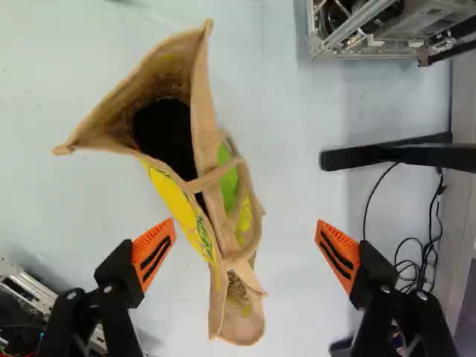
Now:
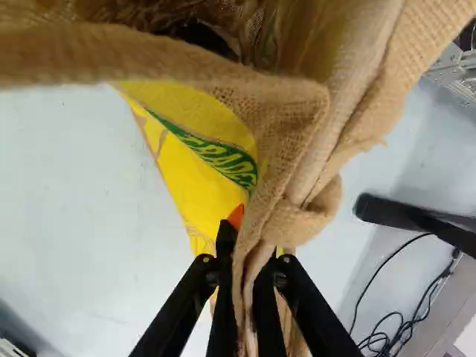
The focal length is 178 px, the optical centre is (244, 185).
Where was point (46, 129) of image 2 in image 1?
[109, 186]
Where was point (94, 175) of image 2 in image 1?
[142, 203]
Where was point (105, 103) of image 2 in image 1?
[134, 160]
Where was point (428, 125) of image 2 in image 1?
[348, 84]
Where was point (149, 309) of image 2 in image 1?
[203, 283]
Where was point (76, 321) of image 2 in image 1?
[160, 306]
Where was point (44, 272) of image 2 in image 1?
hidden
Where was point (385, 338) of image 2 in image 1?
[412, 265]
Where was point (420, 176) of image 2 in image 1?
[363, 122]
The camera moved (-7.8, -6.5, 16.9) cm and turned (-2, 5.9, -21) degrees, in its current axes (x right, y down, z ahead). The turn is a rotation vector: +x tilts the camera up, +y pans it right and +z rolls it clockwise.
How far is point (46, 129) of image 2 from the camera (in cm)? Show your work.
Match in image 1: (109, 186)
Lens distortion: too large to triangulate
Estimated depth ≈ 26.5 cm
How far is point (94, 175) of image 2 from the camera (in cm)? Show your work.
Match in image 1: (142, 203)
Lens distortion: small
Without the rotation = (142, 203) rotated by (2, -5.9, 21) degrees = (118, 154)
Parallax in x = 118 - 94 = 24 px
Pixels from centre = 118 - 244 = -126 px
Depth = (focal length · move right - pixels from centre · move ahead) / parallax = (178 · (-7.8) - (-126) · 16.9) / 24 = (-1388.4 - (-2129.4)) / 24 = 741 / 24 = 30.9 cm
